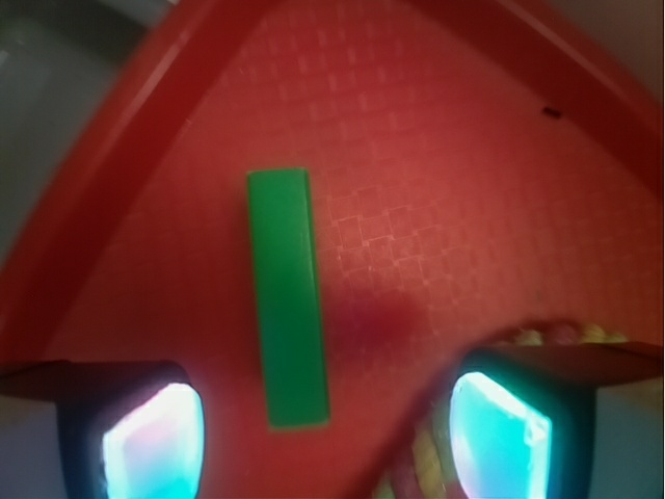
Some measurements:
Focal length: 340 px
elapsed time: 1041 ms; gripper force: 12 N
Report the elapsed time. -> The elapsed time is 1041 ms.
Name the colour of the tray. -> The tray is red.
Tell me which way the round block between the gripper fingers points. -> The block isn't round; it's a long rectangle.
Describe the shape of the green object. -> A long, narrow rectangular bar.
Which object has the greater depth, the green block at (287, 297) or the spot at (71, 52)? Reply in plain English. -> Depth comparison of the green block at (287, 297) and the spot at (71, 52): the farther is the spot at (71, 52).
